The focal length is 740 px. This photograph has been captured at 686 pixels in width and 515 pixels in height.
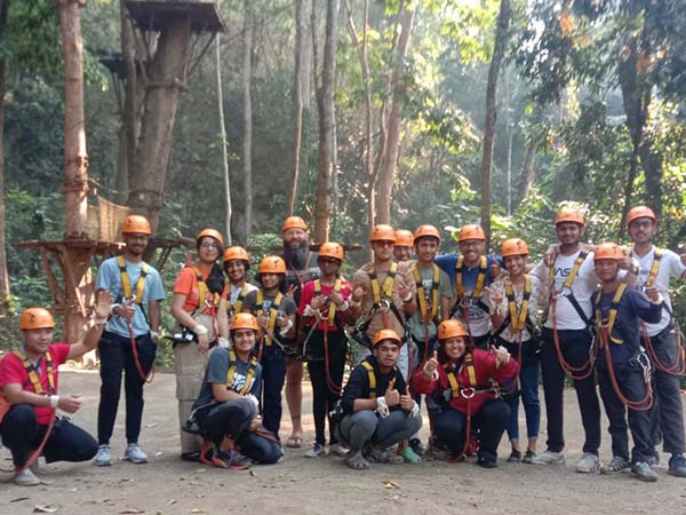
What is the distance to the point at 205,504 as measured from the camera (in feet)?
15.8

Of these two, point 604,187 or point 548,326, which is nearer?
point 548,326

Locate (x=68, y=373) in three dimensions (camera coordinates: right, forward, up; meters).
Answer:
(-4.41, 11.86, -1.86)

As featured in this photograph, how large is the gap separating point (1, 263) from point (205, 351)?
33.6 ft

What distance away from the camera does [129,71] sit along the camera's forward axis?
16.5m

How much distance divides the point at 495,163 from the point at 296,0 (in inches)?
598

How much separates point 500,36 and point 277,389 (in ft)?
27.8

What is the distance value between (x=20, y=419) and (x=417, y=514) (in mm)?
2874

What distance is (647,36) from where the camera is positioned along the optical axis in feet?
39.1

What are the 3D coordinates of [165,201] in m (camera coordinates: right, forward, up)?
(-5.68, 23.59, 1.77)

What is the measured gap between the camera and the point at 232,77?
1106 inches

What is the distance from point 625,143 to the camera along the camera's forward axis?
14711 mm

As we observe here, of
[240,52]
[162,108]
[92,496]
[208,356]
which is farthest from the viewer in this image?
[240,52]

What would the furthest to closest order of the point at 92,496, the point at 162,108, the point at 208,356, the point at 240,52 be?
1. the point at 240,52
2. the point at 162,108
3. the point at 208,356
4. the point at 92,496

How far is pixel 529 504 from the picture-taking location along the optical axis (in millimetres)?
5008

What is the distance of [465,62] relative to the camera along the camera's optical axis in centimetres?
1747

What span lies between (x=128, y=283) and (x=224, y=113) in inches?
875

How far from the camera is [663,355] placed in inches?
239

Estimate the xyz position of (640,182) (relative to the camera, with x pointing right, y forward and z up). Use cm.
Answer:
(600, 1489, 151)

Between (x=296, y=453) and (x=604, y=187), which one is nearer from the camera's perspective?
(x=296, y=453)

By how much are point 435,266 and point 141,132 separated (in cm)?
854

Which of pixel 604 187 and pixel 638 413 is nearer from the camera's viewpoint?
pixel 638 413

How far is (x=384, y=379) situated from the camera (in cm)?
592
